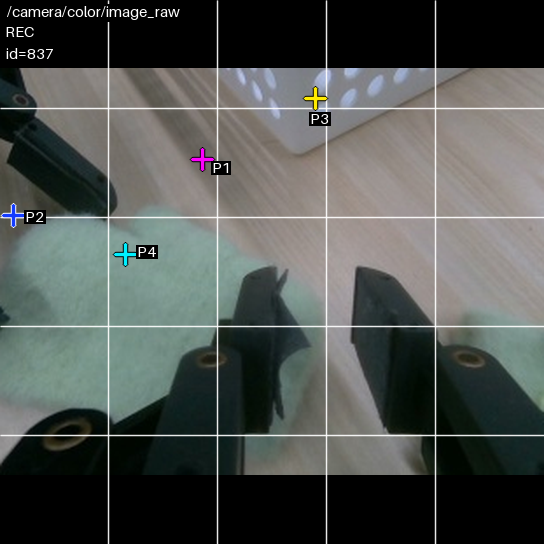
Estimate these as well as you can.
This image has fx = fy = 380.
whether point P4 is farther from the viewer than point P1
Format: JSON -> {"estimate": false}
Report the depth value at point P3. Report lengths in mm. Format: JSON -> {"estimate_mm": 155}
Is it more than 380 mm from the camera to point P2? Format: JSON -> {"estimate": false}
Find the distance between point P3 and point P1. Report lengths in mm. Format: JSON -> {"estimate_mm": 64}
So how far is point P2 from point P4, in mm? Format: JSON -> {"estimate_mm": 88}
